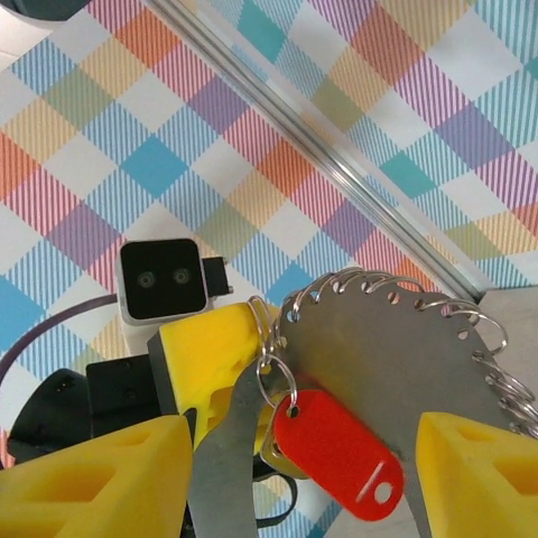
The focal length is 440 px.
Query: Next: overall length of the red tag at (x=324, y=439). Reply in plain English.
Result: The object referred to as the red tag at (x=324, y=439) is roughly 4.9 centimetres long.
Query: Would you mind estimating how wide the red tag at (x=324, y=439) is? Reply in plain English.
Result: From the image, the width of the red tag at (x=324, y=439) is estimated at 2.4 centimetres.
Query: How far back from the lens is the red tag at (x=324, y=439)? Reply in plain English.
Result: In this image, the depth of the red tag at (x=324, y=439) is roughly 14.6 centimetres.
